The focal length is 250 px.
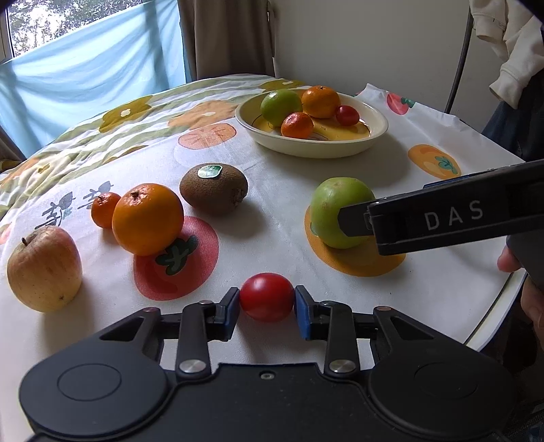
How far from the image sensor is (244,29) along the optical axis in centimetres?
113.3

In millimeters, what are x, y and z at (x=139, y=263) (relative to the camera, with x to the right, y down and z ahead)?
(-107, 23, 192)

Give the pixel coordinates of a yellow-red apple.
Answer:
(44, 269)

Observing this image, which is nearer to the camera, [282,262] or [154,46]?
[282,262]

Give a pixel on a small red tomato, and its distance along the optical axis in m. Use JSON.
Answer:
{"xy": [267, 296], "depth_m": 0.135}

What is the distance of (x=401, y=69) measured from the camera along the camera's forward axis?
69.7cm

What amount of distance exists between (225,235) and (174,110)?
911mm

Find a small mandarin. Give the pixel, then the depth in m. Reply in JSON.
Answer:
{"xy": [104, 209], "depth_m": 0.206}

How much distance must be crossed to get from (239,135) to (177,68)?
1.412 metres

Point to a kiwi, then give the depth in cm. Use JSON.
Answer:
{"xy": [214, 189], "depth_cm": 20.1}

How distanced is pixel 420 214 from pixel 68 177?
0.969 metres

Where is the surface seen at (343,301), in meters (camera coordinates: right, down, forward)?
(0.052, 0.045, 0.165)

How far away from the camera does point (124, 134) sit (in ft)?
2.609

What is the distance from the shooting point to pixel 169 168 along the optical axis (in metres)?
0.284

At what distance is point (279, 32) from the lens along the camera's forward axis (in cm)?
111.6

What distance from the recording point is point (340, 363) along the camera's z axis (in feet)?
0.204

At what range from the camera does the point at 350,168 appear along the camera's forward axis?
0.267 meters

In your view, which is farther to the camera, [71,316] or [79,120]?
[79,120]

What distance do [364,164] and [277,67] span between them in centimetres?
141.8

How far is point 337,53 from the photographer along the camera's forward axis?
35.66 inches

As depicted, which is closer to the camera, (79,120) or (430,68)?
(430,68)
